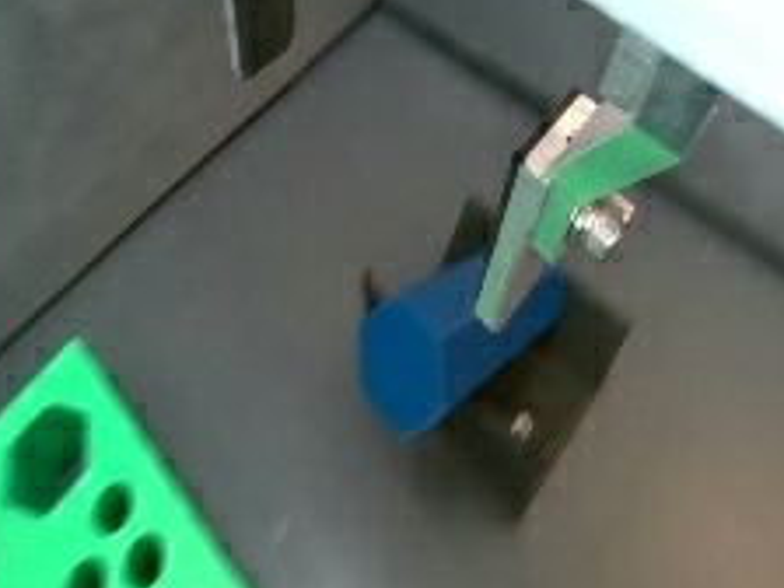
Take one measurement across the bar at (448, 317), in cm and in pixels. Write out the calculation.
Physical span: about 5.1 cm
Opposite edges: (421, 283), (493, 373)
Apparent span = sqrt((493 - 421)^2 + (373 - 283)^2) = 115 px
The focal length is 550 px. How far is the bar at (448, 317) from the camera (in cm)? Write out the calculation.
Depth = focal length * physical span / apparent span = 550 * 5.1 / 115 = 24.4 cm
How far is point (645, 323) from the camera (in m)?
0.363
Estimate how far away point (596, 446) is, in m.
0.331
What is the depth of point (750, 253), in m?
0.376
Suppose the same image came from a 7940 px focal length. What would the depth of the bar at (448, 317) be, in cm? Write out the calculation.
Depth = focal length * physical span / apparent span = 7940 * 5.1 / 115 = 352.1 cm
